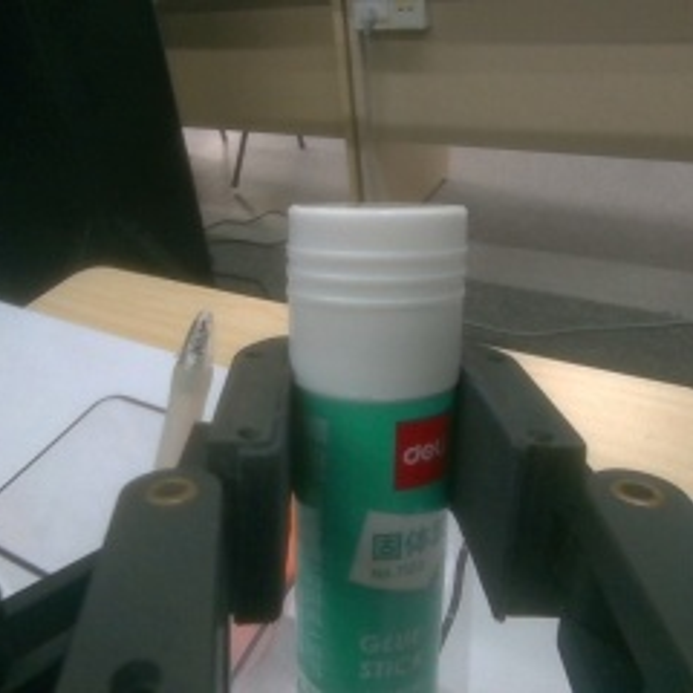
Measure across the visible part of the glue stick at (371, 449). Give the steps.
True size ≈ 1.9 cm
Endpoints: (301, 449), (449, 449)
Size in the image = 449 - 301 = 148 px
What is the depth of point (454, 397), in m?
0.08
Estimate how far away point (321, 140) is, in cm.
261.1
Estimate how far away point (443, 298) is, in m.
0.07
